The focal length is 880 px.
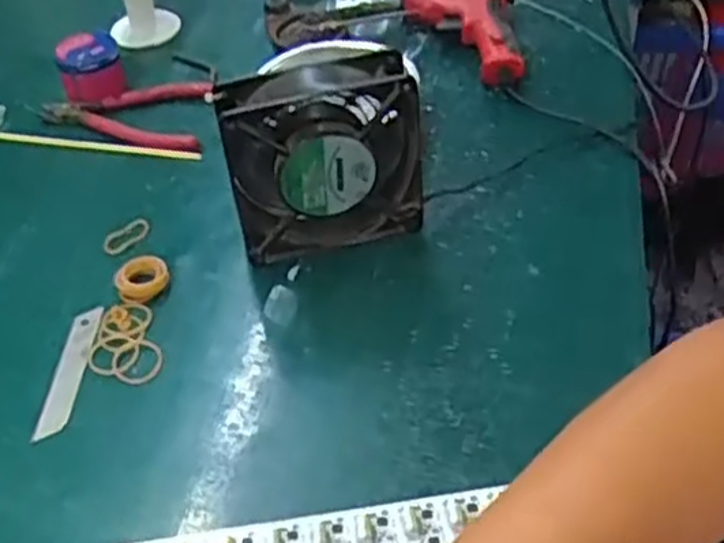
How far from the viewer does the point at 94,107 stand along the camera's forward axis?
713 mm

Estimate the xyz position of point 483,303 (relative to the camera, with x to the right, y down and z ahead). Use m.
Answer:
(0.074, 0.020, 0.539)

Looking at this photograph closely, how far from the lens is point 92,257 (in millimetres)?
595

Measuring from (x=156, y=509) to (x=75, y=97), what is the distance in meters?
0.409

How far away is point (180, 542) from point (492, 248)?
26.7 centimetres

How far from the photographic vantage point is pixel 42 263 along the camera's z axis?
23.25 inches

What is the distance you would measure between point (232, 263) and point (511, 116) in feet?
0.809

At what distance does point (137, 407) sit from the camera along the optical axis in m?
0.499

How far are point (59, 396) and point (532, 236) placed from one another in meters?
0.313

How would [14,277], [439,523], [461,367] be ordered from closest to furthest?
[439,523] < [461,367] < [14,277]

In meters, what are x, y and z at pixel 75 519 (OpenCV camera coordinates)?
(-0.149, 0.129, 0.451)

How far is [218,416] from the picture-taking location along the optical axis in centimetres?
49.1

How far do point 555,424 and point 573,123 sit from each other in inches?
10.06

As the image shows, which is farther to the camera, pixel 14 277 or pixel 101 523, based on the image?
pixel 14 277

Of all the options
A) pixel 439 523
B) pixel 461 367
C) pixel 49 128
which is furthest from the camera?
pixel 49 128

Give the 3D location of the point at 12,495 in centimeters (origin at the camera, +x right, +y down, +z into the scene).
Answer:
(-18.7, 12.0, 46.4)

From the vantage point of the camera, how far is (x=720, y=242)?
1451 mm

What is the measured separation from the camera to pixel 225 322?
54.7 centimetres

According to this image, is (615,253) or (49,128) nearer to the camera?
(615,253)

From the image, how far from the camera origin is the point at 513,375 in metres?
0.492

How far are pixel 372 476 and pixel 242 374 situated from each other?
10.4 centimetres

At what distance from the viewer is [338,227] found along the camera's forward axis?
0.575m
